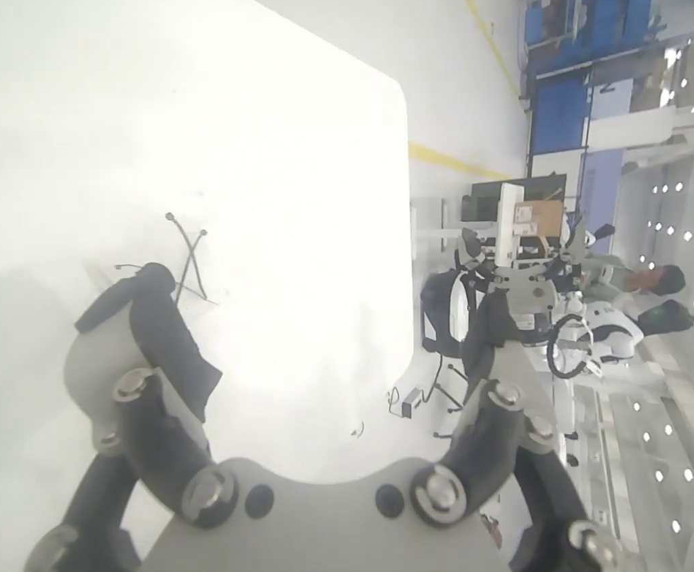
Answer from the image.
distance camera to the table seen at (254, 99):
31.2 cm
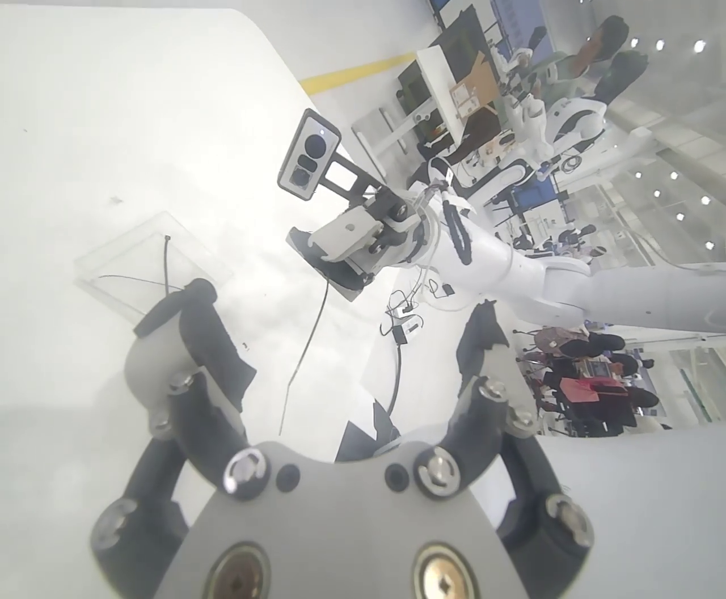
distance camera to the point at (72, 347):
22.1 cm
